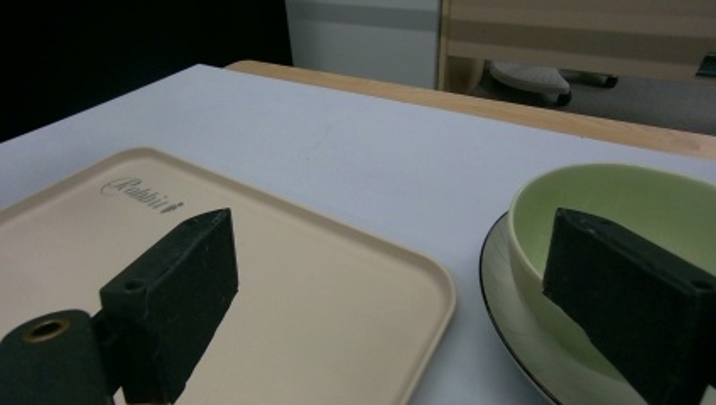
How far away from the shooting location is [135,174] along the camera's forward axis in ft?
1.212

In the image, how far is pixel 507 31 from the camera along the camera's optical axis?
125.9 centimetres

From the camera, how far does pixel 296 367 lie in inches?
7.89

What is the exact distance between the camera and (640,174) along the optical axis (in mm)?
204

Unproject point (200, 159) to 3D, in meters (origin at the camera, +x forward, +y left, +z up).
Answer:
(0.386, 0.166, 0.045)

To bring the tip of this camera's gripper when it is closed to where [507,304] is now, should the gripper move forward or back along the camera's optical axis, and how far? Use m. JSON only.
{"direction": "forward", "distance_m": 0.089}

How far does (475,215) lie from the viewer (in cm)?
28.7

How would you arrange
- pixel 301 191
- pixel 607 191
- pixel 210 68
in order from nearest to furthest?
1. pixel 607 191
2. pixel 301 191
3. pixel 210 68

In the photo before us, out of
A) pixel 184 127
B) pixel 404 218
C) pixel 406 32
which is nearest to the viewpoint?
pixel 404 218

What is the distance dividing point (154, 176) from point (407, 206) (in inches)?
9.97

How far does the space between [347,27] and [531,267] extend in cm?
155.5

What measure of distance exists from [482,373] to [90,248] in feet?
0.975

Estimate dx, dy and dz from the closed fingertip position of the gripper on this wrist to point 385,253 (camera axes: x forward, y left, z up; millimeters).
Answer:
(144, -11, -30)

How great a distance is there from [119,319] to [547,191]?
0.694 feet

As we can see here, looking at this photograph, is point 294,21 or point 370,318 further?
point 294,21

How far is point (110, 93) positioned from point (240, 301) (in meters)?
1.043

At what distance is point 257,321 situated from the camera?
22.4 cm

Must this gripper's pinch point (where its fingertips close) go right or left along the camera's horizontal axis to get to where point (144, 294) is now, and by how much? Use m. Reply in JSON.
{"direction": "left", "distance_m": 0.043}

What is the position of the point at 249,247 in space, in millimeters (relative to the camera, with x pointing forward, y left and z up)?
(275, 81, -34)

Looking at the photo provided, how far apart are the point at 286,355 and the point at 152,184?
0.238m

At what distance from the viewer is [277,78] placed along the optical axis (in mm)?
619

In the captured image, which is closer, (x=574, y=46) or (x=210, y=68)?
(x=210, y=68)

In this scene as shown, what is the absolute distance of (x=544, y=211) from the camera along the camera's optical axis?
21.2 centimetres

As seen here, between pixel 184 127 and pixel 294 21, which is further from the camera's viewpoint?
pixel 294 21

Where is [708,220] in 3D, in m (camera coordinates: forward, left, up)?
(0.189, -0.182, -0.009)

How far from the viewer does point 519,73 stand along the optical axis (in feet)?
5.709

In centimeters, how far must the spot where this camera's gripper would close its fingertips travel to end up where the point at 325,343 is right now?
12.6
